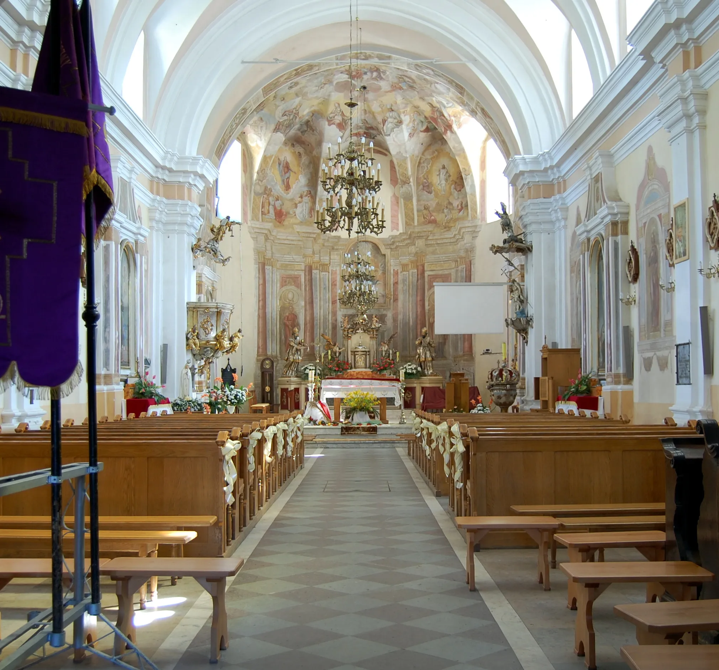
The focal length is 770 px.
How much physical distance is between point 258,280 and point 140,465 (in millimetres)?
18911

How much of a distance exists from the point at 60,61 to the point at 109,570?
7.40 feet

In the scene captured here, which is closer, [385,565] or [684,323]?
[385,565]

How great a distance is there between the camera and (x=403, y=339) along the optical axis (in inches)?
988

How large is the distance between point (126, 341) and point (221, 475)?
9419 millimetres

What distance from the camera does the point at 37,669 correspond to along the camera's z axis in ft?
11.2

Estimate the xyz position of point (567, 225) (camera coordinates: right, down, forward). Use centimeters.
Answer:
(449, -237, 1664)

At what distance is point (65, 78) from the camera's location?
2.88m

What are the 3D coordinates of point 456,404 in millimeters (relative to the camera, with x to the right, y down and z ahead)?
(2207, 1569, 17484)

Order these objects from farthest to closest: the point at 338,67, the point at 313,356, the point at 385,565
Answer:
the point at 313,356, the point at 338,67, the point at 385,565

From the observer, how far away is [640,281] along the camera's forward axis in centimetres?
1187

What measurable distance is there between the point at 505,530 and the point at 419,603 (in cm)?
109

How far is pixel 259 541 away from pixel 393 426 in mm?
11703

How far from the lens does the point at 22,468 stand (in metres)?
5.58

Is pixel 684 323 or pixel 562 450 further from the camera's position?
pixel 684 323

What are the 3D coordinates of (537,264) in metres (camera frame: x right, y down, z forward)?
(3.94, -1.57, 17.09)

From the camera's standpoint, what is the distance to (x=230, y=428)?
7953 millimetres

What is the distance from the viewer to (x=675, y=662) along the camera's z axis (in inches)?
94.7

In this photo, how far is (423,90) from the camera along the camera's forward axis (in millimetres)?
21500

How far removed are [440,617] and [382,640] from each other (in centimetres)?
50

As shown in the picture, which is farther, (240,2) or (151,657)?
(240,2)

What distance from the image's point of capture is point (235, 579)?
16.6 ft

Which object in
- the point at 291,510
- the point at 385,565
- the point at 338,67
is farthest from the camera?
the point at 338,67
